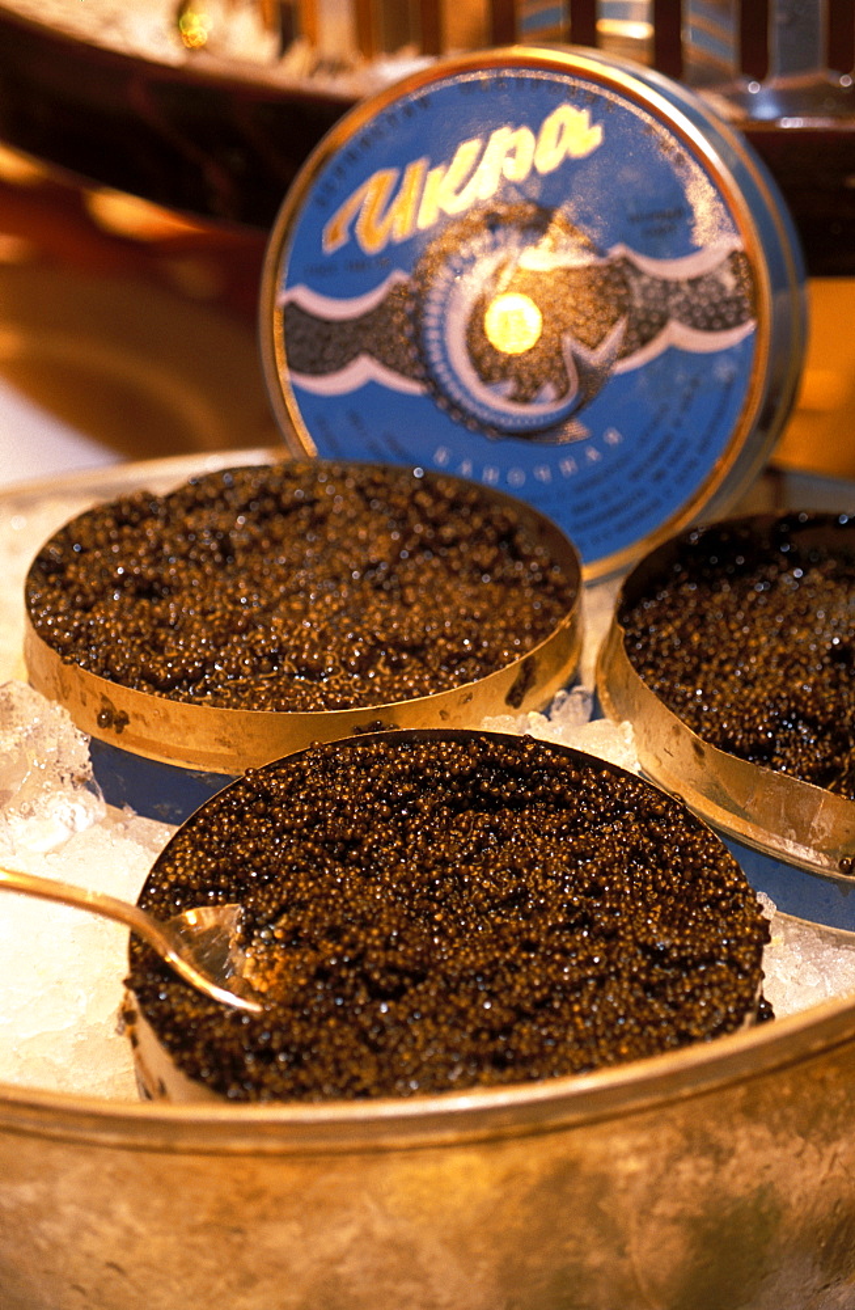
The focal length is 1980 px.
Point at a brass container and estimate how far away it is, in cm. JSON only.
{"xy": [240, 740], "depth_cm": 50.8}
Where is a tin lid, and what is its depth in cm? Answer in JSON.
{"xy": [540, 292], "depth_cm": 61.2}
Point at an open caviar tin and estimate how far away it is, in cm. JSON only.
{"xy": [443, 922], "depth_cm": 45.2}
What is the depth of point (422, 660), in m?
0.537
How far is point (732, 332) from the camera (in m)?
0.592
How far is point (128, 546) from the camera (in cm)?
58.7
